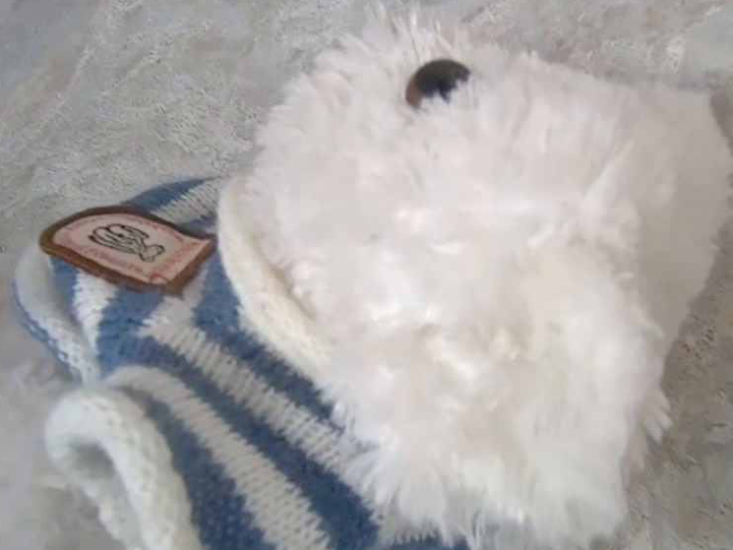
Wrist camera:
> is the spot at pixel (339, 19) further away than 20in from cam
No
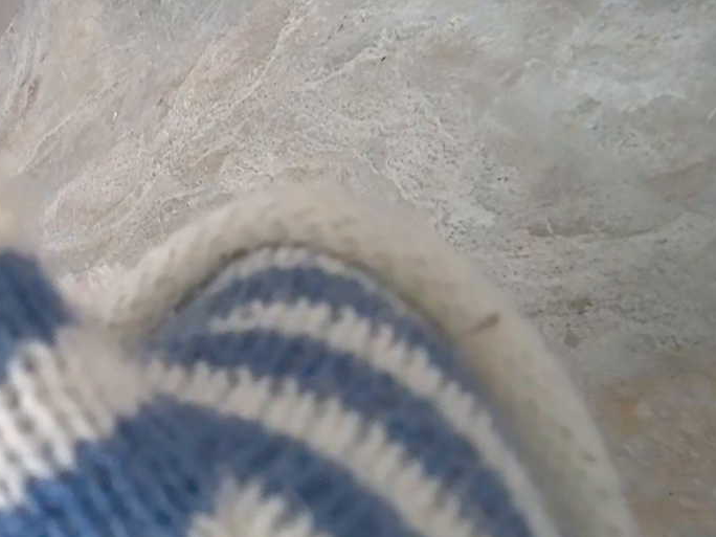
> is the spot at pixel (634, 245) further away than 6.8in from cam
Yes
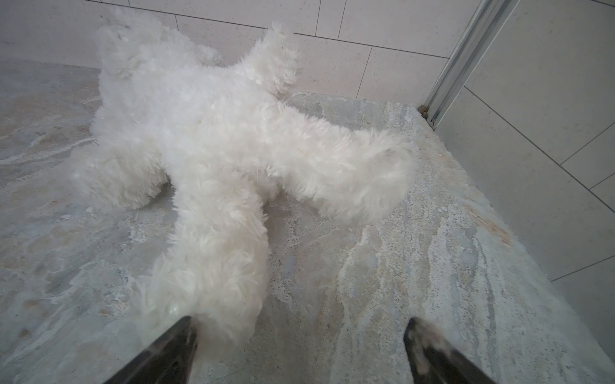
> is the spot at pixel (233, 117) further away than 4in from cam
Yes
